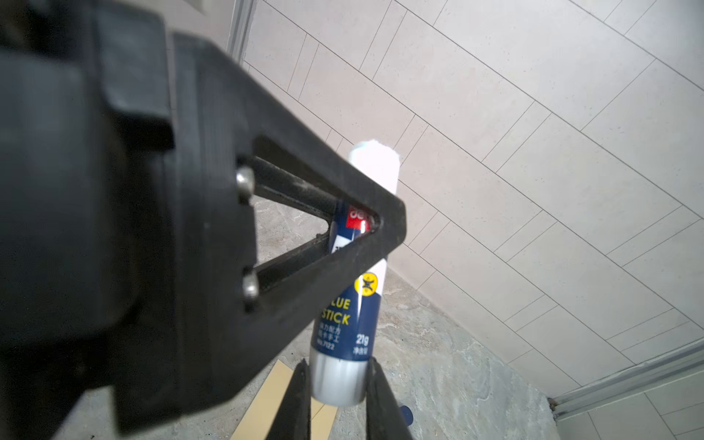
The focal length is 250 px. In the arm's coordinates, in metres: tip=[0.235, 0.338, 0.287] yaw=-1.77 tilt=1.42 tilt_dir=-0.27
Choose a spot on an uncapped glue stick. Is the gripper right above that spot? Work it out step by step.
Uncapped glue stick: pixel (348, 316)
Where the gripper would land: (336, 378)
Error right in the picture ~ -0.005 m, after correcting for the viewing angle (in raw pixels, the point is right of the landing spot)
Error up in the picture ~ 0.011 m
Picture right, in the arm's axes = (cos(yaw), sin(yaw)) = (cos(-1.77), sin(-1.77)) = (-0.198, -0.980)
Picture up, in the arm's axes = (-sin(yaw), cos(yaw)) = (0.980, -0.198)
Move = error right * picture right + error up * picture up = -0.005 * (-0.198, -0.980) + 0.011 * (0.980, -0.198) = (0.012, 0.003) m
New position = tip + move = (0.235, 0.338) + (0.012, 0.003) = (0.247, 0.341) m
Length of the move = sqrt(0.012**2 + 0.003**2) = 0.012 m
Lined up (within 0.02 m)? 0.012 < 0.02, so yes
